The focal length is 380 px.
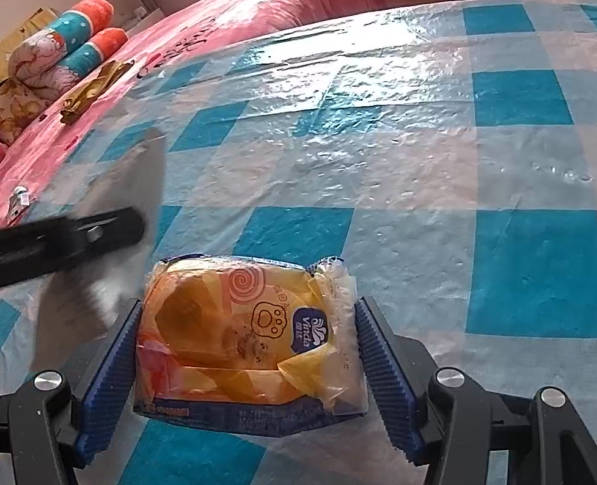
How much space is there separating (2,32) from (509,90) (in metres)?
2.937

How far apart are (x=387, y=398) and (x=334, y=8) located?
1214 millimetres

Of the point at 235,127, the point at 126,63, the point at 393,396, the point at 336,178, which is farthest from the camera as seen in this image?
the point at 126,63

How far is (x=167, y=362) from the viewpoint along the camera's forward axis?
0.095 m

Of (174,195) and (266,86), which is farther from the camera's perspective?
(266,86)

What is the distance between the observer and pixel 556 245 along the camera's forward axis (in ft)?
0.402

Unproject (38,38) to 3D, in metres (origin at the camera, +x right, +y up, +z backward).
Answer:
(-1.386, 1.086, -1.442)

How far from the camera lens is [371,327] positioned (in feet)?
0.329

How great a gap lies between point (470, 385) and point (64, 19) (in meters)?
2.392

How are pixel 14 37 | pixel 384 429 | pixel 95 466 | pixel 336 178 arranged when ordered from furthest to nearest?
pixel 14 37
pixel 336 178
pixel 95 466
pixel 384 429

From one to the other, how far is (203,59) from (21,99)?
6.401 ft

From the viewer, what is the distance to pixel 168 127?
31.4cm

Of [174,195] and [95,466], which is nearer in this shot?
[95,466]

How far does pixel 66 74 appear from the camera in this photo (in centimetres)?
163.1

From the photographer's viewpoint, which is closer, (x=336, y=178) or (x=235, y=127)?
(x=336, y=178)

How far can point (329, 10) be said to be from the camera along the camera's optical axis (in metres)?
0.988

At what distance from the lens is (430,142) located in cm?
18.2

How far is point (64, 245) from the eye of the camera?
11.4cm

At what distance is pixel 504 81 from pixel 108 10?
8.008 ft

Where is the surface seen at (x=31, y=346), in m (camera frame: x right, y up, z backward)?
(-0.178, -0.076, -0.201)

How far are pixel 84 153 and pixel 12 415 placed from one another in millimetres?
389

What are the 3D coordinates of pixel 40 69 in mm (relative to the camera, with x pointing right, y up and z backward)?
(-1423, 949, -1560)

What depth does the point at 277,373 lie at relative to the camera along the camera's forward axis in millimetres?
98
